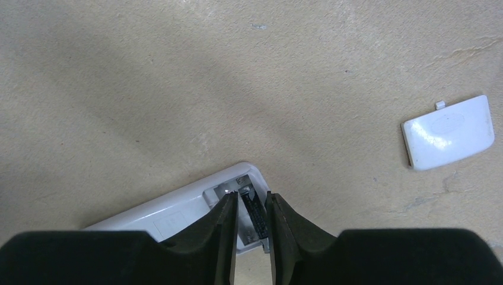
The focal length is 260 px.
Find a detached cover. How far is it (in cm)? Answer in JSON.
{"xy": [448, 132], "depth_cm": 15.1}
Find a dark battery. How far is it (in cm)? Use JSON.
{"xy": [254, 217], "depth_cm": 15.3}
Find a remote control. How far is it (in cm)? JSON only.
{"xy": [178, 214], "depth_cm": 15.1}
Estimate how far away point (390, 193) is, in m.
0.169
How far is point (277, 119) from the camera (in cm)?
15.2
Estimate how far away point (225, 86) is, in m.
0.145
